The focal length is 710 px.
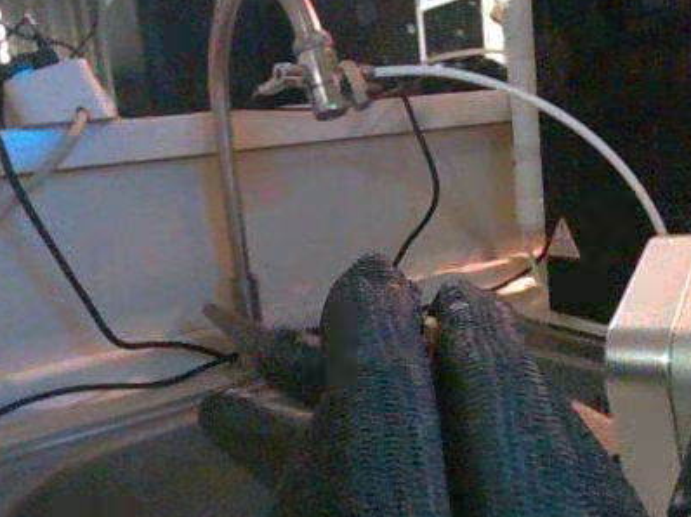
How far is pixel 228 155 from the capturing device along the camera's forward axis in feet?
1.896

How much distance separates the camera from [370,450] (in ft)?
0.201

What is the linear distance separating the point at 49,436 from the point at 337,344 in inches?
19.91

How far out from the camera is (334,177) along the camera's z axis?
26.99 inches

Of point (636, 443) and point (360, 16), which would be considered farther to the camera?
point (360, 16)

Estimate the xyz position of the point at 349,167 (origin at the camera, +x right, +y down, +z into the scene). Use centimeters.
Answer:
(0.5, -8.9, 69.1)

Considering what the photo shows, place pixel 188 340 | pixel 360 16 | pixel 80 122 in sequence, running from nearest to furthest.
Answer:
pixel 80 122 < pixel 188 340 < pixel 360 16

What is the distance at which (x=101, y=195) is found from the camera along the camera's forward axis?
0.563 metres

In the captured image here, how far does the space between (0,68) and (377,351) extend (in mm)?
542

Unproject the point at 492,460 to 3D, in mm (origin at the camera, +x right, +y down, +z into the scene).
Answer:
(13, 19, 63)

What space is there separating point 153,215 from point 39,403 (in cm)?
17.7

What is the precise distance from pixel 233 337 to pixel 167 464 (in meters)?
0.109

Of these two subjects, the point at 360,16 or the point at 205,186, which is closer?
the point at 205,186

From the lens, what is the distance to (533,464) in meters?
0.062

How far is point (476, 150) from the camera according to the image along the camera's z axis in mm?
764

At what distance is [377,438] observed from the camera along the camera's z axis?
62 millimetres

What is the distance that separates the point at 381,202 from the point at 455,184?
97 millimetres

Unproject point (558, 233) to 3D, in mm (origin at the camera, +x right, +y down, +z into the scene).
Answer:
(204, -23, 663)

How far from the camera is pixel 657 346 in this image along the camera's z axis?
114mm

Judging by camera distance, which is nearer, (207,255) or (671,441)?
(671,441)

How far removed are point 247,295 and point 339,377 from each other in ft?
1.747

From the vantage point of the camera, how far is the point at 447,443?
0.227 ft

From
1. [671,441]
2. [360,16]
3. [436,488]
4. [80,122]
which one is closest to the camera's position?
[436,488]
